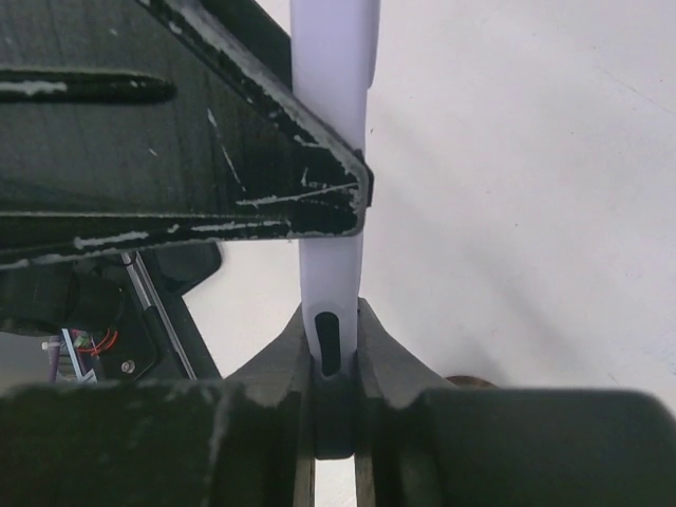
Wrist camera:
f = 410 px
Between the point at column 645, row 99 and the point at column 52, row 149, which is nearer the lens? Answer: the point at column 52, row 149
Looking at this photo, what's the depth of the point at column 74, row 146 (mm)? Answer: about 61 millimetres
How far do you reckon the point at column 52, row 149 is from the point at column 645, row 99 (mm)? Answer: about 413 millimetres
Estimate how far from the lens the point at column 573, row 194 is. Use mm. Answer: about 332 millimetres
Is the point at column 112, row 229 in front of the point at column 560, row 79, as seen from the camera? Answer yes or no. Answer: yes
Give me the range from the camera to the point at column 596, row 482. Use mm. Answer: about 29 millimetres
